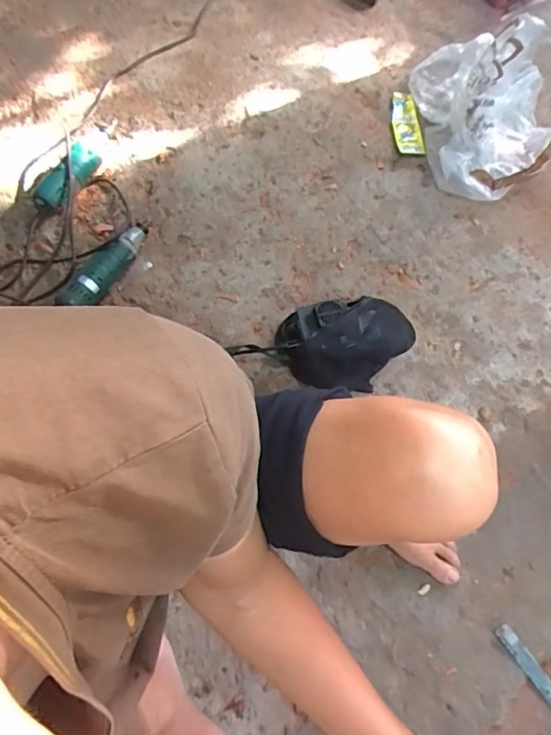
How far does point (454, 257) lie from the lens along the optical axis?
858 millimetres

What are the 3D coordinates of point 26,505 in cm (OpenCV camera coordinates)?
(-8.7, 4.8, 17.6)

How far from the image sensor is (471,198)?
0.888m

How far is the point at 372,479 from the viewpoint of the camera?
11.57 inches

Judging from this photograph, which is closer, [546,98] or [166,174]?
[166,174]

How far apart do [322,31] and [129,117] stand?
0.468 meters

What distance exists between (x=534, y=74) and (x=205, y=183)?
644 millimetres

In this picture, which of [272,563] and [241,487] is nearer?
[241,487]

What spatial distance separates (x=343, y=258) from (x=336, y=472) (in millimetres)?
605

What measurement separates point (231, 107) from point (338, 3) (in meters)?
0.371

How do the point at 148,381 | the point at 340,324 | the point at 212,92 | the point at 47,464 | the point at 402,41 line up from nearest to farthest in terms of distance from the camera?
the point at 47,464, the point at 148,381, the point at 340,324, the point at 212,92, the point at 402,41

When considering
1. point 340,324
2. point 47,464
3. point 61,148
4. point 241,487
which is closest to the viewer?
point 47,464

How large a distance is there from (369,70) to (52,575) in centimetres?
111.8

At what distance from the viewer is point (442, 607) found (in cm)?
65.5

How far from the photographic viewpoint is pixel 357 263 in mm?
849

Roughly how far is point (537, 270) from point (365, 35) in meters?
0.632

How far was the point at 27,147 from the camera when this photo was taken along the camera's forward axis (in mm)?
842

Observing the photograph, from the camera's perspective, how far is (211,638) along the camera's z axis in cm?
65.1

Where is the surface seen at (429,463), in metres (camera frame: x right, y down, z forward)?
(0.089, 0.055, 0.285)

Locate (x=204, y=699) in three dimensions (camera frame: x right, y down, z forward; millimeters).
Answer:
(-88, 411, 628)

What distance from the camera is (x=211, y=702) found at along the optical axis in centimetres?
62.7

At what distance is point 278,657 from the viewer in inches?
16.16
